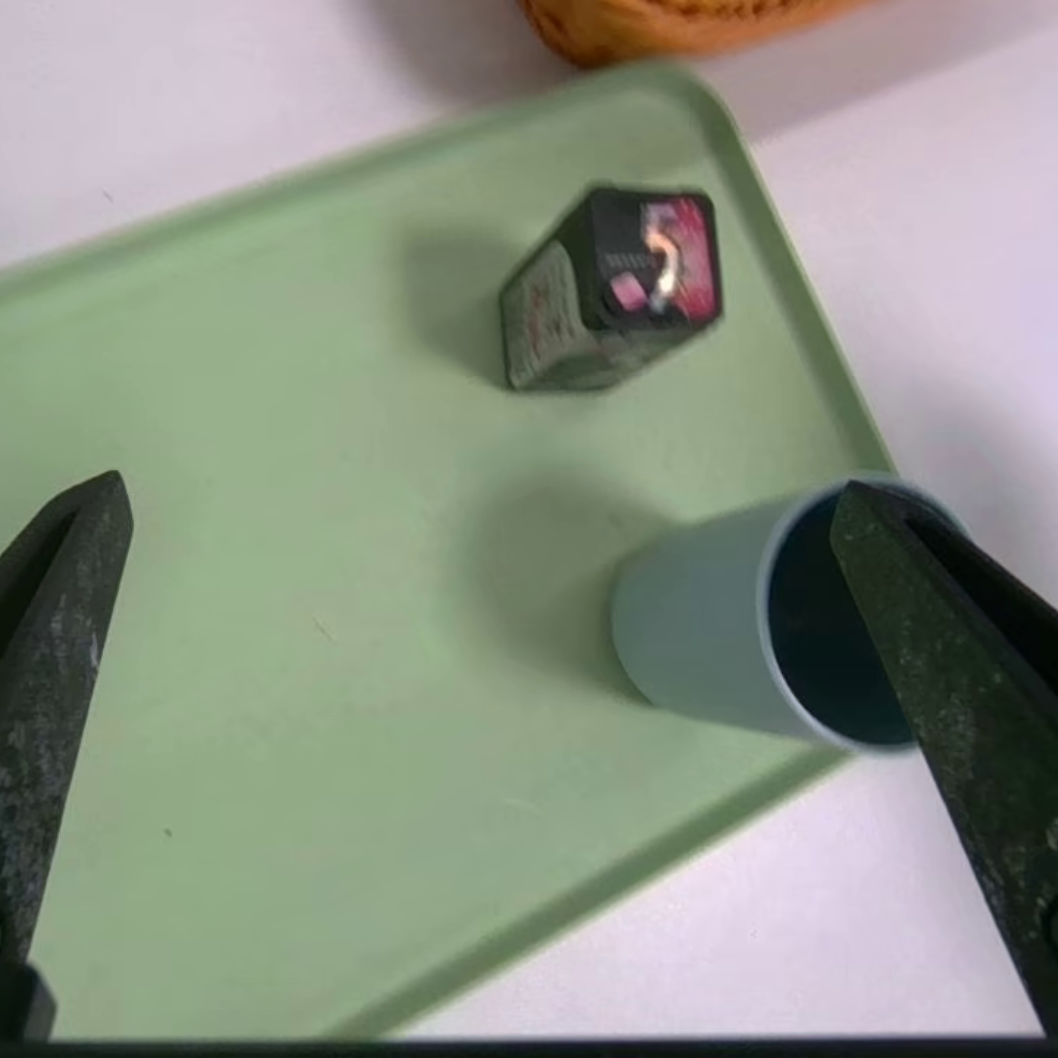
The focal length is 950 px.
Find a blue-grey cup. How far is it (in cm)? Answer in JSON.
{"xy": [736, 626], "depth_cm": 24.5}
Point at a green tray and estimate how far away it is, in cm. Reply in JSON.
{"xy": [384, 781], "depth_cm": 31.4}
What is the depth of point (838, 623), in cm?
29.2
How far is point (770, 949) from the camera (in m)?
0.338
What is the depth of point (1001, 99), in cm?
41.3
